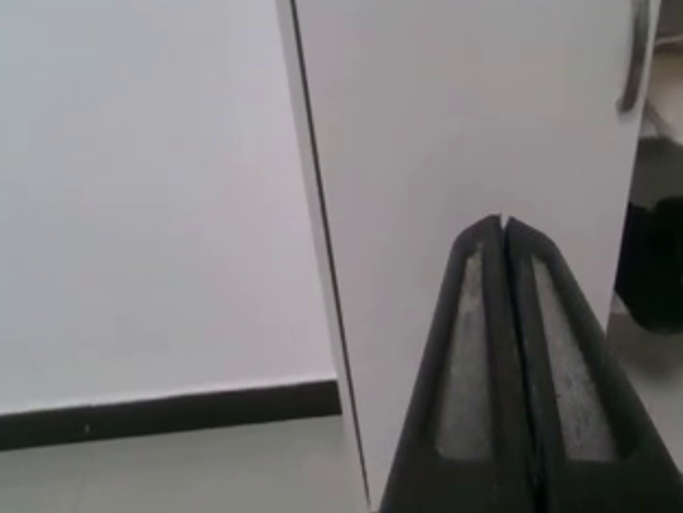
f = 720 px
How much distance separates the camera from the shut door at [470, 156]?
approx. 0.46 meters
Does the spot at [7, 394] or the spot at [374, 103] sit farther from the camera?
the spot at [7, 394]
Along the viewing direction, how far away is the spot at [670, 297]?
approx. 0.63 meters
